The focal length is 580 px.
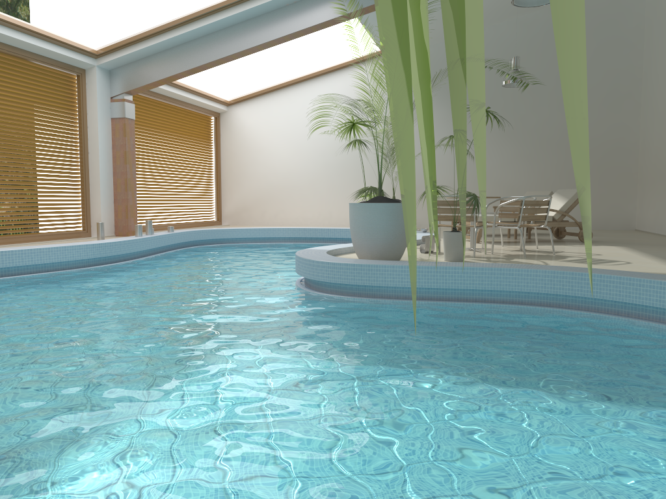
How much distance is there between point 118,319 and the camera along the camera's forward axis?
14.8 ft

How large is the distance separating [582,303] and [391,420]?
3083mm

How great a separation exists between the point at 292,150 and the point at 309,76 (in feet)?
6.27

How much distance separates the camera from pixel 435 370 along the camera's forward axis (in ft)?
10.4

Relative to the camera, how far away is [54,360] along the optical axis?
11.0ft

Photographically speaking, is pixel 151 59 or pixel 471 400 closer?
pixel 471 400

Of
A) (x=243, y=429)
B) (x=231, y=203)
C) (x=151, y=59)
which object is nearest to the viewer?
(x=243, y=429)

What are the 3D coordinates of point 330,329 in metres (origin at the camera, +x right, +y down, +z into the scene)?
(-0.02, 0.58, 4.15)

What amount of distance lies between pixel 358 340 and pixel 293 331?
0.53 metres

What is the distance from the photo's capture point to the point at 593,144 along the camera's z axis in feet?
43.0

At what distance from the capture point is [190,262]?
8727 mm

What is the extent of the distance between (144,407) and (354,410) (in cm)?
94

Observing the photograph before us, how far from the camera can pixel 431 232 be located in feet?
0.94

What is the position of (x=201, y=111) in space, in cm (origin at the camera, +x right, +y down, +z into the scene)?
(-329, -347, 1450)

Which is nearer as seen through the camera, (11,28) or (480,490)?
(480,490)

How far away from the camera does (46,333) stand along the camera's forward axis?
4.03 metres

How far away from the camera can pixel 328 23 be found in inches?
377

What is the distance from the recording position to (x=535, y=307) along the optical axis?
502cm

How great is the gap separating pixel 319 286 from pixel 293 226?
927 cm

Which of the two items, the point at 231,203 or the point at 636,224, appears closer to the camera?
the point at 636,224

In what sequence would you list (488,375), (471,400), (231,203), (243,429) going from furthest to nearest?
(231,203) → (488,375) → (471,400) → (243,429)

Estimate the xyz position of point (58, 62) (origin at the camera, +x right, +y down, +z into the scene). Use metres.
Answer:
(-4.59, -3.13, 9.66)

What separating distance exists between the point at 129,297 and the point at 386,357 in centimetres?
309
